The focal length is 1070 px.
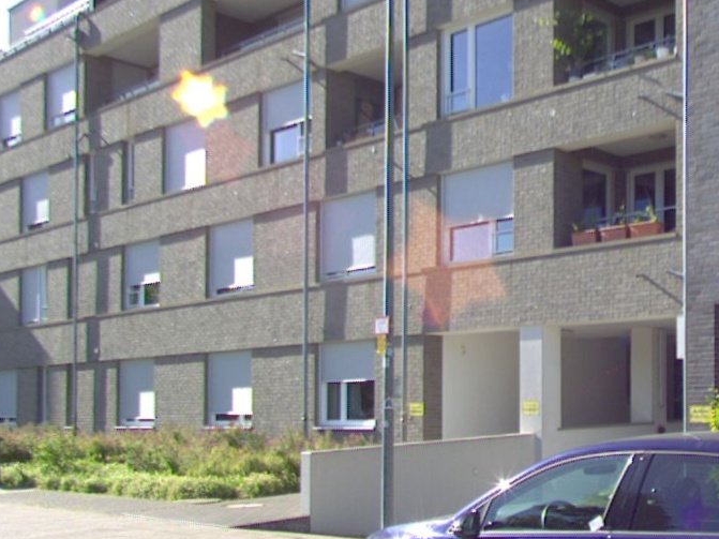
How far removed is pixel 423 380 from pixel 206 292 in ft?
27.6

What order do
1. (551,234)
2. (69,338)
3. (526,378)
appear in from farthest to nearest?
(69,338)
(526,378)
(551,234)

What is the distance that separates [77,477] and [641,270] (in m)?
12.9

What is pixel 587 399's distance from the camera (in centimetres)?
2446

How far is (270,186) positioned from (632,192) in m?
9.09

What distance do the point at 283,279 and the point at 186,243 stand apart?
4.38 metres

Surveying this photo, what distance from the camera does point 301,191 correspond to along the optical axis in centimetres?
2488

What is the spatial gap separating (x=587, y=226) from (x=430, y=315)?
4.05 meters

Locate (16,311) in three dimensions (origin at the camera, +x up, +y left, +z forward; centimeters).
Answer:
(-143, 1061, 3636)

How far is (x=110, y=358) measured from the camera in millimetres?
31190

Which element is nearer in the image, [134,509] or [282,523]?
[282,523]

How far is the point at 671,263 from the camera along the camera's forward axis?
660 inches

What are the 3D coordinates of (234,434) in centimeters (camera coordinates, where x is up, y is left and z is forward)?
(-352, 267, 2394)

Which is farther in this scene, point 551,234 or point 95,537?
point 551,234

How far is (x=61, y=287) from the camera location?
3400cm

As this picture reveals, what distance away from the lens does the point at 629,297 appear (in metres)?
17.4

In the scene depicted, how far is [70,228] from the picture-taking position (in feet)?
111

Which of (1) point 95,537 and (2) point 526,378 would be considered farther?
(2) point 526,378

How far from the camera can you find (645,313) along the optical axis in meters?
17.0

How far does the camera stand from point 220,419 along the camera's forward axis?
27.0 metres

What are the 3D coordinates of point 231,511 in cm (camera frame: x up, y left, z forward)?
(-388, 206, 1789)

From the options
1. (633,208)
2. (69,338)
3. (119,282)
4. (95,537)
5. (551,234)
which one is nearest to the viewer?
(95,537)

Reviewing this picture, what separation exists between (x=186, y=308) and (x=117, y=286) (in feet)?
11.7
